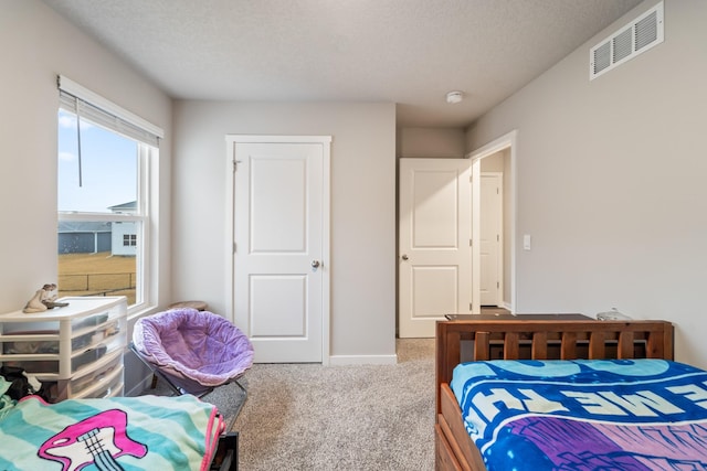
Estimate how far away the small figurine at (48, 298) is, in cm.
143.3
